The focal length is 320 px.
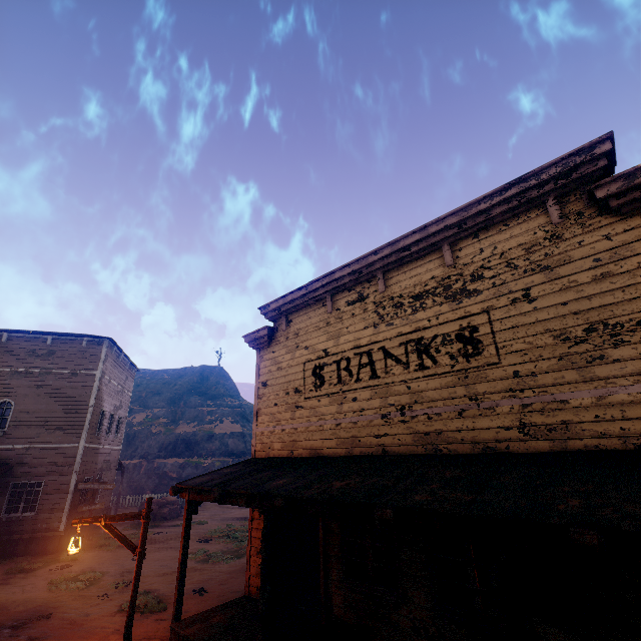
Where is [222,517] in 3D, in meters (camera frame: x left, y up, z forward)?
(7.15, -14.40, 23.45)

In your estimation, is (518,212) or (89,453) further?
(89,453)

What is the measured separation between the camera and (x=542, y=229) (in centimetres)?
573

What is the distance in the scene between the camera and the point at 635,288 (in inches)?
184

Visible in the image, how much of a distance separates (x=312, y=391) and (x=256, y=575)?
4.89 m

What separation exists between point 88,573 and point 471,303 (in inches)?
696

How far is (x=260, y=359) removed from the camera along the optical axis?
1059 cm

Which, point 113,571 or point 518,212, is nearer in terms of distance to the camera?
point 518,212

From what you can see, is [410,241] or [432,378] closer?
[432,378]

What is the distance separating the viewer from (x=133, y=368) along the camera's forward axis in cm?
2578

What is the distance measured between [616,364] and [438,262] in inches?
137

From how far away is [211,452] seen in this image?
126ft

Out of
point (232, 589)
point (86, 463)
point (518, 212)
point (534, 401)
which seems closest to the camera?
point (534, 401)

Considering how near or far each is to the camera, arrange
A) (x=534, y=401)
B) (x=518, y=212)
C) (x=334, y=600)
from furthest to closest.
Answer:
(x=334, y=600) > (x=518, y=212) > (x=534, y=401)

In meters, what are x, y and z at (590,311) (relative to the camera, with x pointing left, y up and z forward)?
(-4.19, 0.13, 4.97)

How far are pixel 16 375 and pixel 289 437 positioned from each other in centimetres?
1840

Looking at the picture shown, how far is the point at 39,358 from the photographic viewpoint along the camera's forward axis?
60.3 feet

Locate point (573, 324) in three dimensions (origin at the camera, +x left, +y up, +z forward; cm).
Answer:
(-400, -6, 507)

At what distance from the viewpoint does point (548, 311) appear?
5352 mm

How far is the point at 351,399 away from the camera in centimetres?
766

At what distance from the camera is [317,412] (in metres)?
8.27

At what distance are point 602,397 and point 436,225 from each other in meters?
4.20

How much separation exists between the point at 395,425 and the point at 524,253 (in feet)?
13.5
